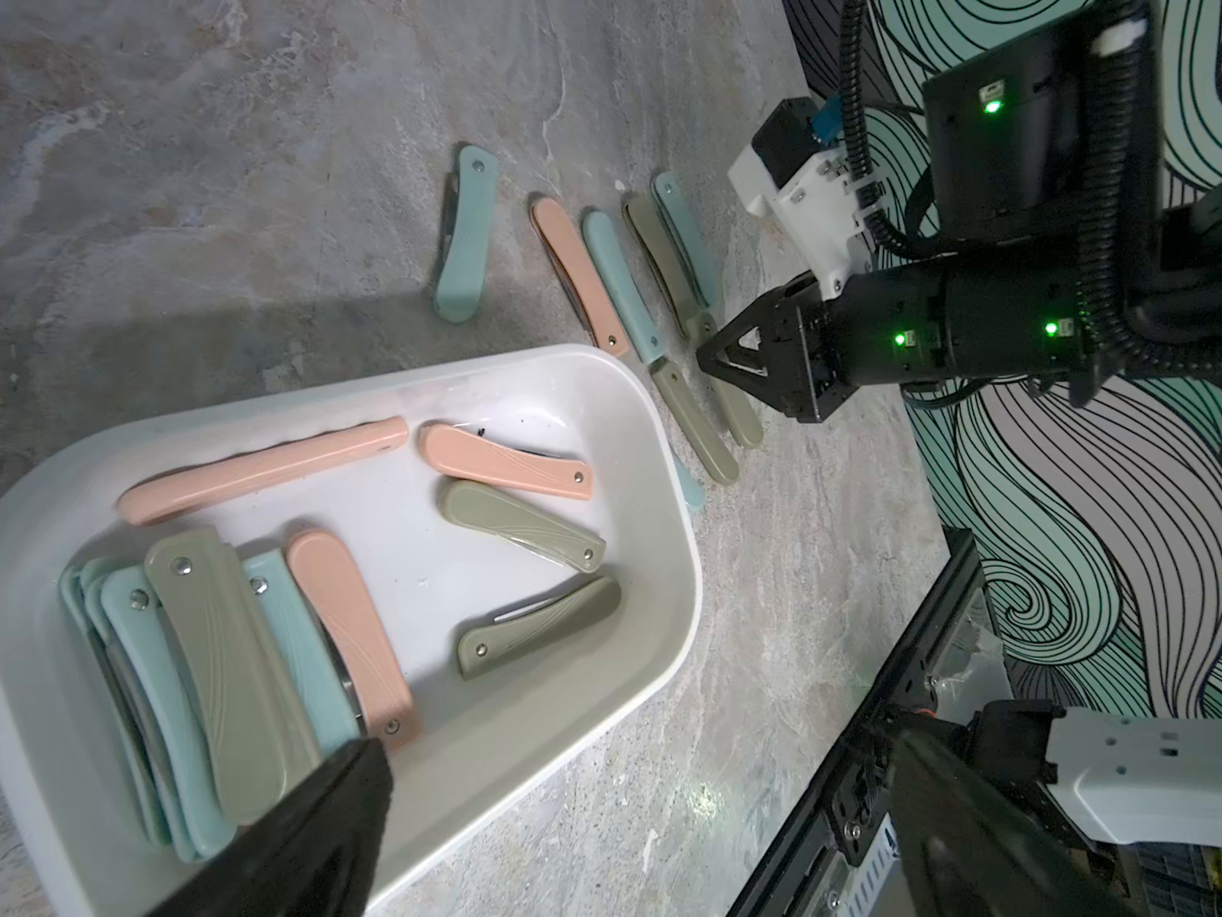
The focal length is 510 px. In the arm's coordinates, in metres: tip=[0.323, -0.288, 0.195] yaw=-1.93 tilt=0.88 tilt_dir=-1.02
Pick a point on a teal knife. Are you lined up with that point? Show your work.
Teal knife: pixel (605, 250)
Going straight down, the gripper lands at: (400, 647)
Error right in the picture: about 0.110 m
Error up in the picture: about 0.228 m
Picture right, in the arm's axes = (cos(yaw), sin(yaw)) = (cos(-1.93), sin(-1.93)) = (-0.352, -0.936)
Picture up, in the arm's axes = (-sin(yaw), cos(yaw)) = (0.936, -0.352)
Move = error right * picture right + error up * picture up = 0.110 * (-0.352, -0.936) + 0.228 * (0.936, -0.352) = (0.175, -0.183) m
Target = tip + move = (0.323, -0.288) + (0.175, -0.183) = (0.498, -0.471) m
Distance to move = sqrt(0.175^2 + (-0.183)^2) = 0.253 m
Lined up (within 0.02 m)? 0.253 >= 0.02, so no
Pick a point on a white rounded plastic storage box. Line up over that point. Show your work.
White rounded plastic storage box: pixel (554, 399)
Going straight down, the gripper lands at: (400, 647)
Error right in the picture: about 0.072 m
Error up in the picture: about 0.123 m
Picture right, in the arm's axes = (cos(yaw), sin(yaw)) = (cos(-1.93), sin(-1.93)) = (-0.352, -0.936)
Picture up, in the arm's axes = (-sin(yaw), cos(yaw)) = (0.936, -0.352)
Move = error right * picture right + error up * picture up = 0.072 * (-0.352, -0.936) + 0.123 * (0.936, -0.352) = (0.090, -0.111) m
Target = tip + move = (0.323, -0.288) + (0.090, -0.111) = (0.413, -0.399) m
Distance to move = sqrt(0.090^2 + (-0.111)^2) = 0.143 m
Lined up before the move (within 0.02 m)? 0.143 >= 0.02, so no
